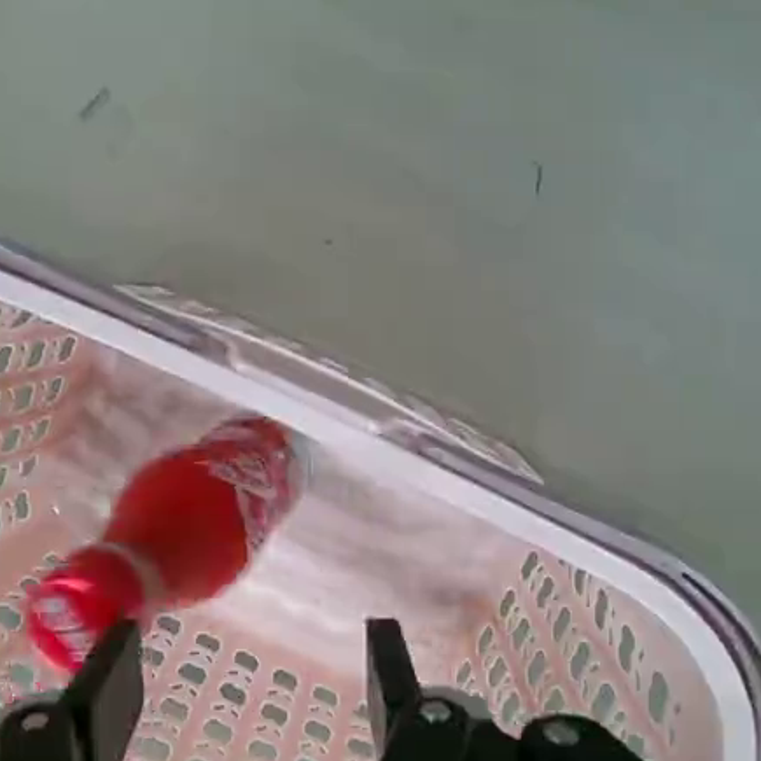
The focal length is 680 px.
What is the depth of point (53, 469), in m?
0.35
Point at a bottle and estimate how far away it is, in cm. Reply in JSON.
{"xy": [196, 511], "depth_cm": 22.3}
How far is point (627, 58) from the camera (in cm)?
26.8
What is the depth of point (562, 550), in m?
0.16
